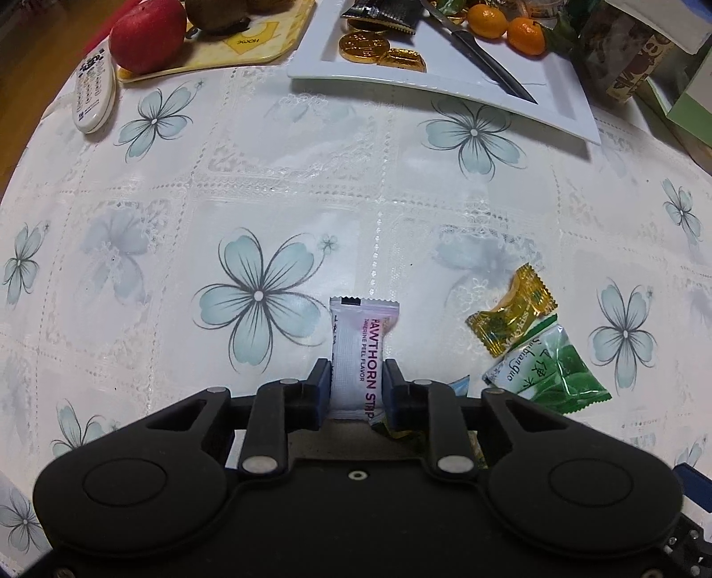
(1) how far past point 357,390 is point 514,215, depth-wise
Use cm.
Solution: Roughly 4.8 cm.
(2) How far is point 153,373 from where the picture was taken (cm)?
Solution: Roughly 16.9 cm.
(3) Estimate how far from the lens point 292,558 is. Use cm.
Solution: Roughly 3.7 cm.
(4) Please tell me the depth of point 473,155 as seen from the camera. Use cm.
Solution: Roughly 20.6 cm.
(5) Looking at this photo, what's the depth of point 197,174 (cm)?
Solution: Roughly 19.7 cm.
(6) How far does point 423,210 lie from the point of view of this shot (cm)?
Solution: Roughly 19.6 cm.
